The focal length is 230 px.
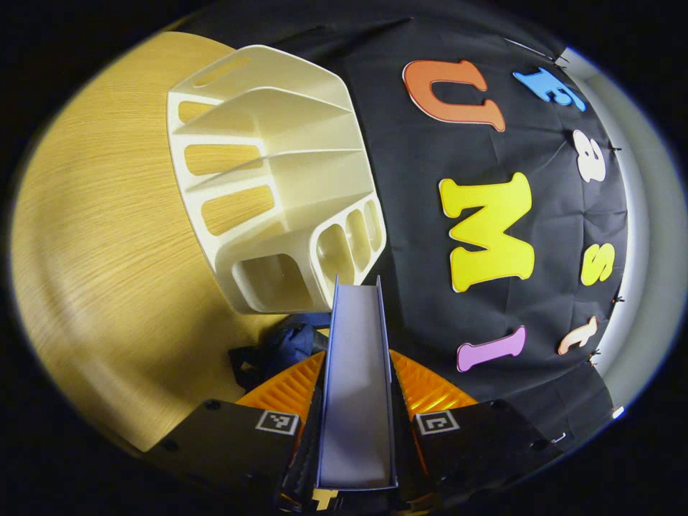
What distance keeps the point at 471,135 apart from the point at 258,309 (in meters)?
0.649

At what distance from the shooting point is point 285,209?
39.9 cm

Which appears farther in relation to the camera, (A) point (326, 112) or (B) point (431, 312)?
(B) point (431, 312)

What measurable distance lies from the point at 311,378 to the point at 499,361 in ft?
2.564

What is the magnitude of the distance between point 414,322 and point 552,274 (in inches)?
21.09

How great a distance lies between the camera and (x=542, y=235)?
49.2cm

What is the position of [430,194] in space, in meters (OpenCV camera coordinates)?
(0.217, -0.185, 0.525)

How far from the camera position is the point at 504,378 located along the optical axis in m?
0.549

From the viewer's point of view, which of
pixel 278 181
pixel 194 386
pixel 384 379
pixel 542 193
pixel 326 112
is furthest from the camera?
pixel 542 193

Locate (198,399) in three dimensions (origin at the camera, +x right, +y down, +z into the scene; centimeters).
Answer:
(-17.8, 18.6, 17.2)

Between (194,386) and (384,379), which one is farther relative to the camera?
(194,386)

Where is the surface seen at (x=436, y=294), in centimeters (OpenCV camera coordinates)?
(26.8, 11.9, 60.8)

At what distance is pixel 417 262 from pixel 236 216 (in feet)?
1.543

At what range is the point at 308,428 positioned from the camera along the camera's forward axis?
0.208 ft

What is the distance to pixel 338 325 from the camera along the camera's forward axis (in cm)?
14.4

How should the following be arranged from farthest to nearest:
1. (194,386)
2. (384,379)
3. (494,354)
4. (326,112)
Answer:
(494,354)
(326,112)
(194,386)
(384,379)

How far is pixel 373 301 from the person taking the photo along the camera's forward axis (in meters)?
0.163

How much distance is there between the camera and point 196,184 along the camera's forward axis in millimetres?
228

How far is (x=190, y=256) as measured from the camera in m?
0.226

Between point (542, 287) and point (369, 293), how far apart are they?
75.0 centimetres

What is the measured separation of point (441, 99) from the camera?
16.29 inches

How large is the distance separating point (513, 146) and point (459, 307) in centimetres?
57.5
